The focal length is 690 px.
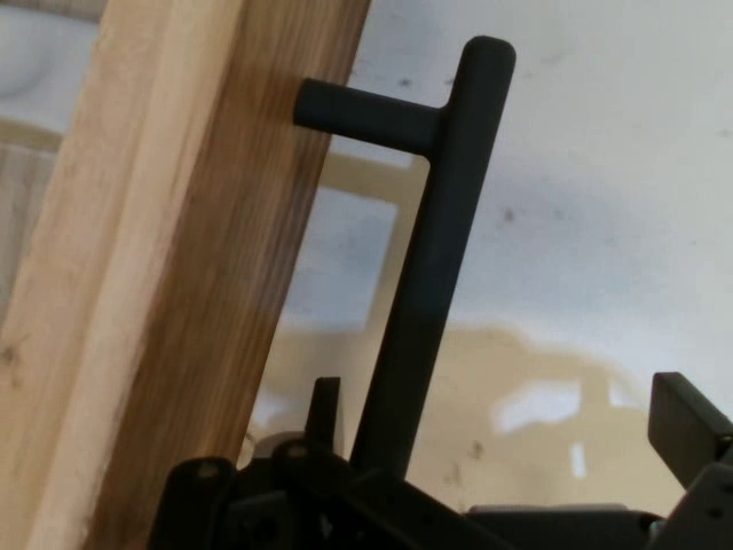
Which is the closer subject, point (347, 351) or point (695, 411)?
point (695, 411)

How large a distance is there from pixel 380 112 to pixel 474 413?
4.62 inches

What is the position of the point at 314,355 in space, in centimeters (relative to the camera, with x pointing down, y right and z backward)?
(3.0, -1.9, -25.3)

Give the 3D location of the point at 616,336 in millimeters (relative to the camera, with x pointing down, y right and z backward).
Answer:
(22, 87, -243)

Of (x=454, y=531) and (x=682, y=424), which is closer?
(x=454, y=531)

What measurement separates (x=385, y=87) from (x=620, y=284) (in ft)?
0.372

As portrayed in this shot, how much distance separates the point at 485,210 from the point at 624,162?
0.053 meters

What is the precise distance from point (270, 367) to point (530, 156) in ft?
0.404

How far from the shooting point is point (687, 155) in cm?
25.0

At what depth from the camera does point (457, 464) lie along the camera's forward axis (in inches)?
9.51

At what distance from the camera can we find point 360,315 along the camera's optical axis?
0.253m

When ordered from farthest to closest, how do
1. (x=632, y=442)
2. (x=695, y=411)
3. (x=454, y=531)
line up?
(x=632, y=442), (x=695, y=411), (x=454, y=531)

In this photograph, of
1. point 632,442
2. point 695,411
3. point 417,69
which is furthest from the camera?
point 417,69

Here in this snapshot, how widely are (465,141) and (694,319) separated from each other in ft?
0.413

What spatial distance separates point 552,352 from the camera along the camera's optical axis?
0.244 metres

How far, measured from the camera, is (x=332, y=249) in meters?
0.259

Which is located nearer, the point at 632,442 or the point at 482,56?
the point at 482,56

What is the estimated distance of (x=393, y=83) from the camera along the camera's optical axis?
0.266 meters

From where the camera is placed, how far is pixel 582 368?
24.2cm

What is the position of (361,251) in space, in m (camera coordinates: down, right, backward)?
(-0.008, -0.002, -0.257)

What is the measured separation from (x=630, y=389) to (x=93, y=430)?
18.4 cm

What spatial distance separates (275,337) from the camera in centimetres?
25.5

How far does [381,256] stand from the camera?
0.840 ft
